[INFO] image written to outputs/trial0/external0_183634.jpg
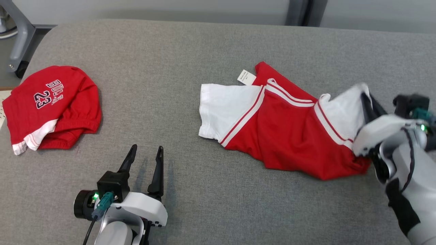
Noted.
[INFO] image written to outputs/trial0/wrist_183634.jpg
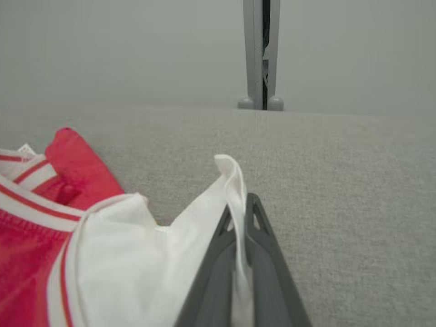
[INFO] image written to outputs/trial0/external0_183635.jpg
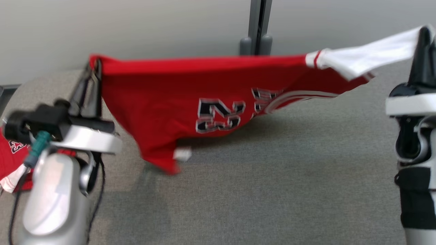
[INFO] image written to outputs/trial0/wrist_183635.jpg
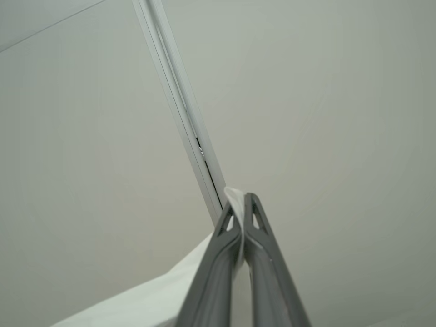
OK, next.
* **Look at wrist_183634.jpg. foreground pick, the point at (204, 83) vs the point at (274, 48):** The point at (274, 48)
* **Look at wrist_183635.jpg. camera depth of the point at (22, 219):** 720mm
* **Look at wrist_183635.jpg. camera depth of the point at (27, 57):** 701mm
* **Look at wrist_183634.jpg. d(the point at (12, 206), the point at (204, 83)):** 482mm
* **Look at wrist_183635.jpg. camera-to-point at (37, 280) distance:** 715mm
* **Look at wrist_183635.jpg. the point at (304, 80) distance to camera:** 581mm
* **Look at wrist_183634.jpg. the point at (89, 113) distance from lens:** 309mm
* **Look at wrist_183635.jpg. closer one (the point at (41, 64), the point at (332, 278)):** The point at (332, 278)
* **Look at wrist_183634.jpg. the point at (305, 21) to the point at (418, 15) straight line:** 197mm
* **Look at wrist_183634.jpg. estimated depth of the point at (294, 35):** 450mm
